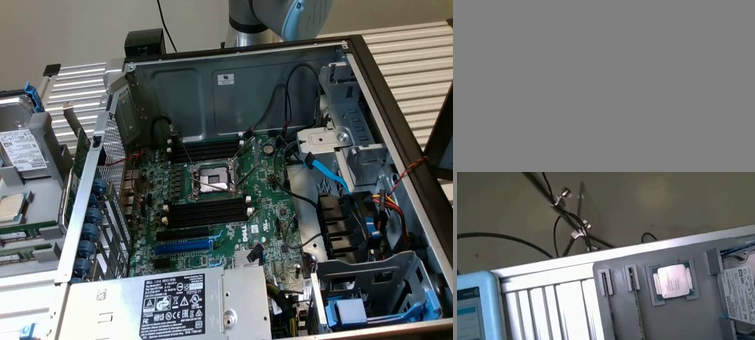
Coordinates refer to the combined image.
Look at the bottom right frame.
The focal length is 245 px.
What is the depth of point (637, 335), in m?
0.337
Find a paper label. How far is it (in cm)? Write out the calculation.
Location: (742, 296)
Opposite edges: (734, 268), (745, 322)
Span in the image = √((745 - 734)² + (322 - 268)²) = 55 px
True span ≈ 6.2 cm
Depth = focal length × true span / span in the image = 245 × 6.2 / 55 = 27.6 cm
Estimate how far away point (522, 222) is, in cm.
120.3
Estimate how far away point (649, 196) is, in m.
1.205
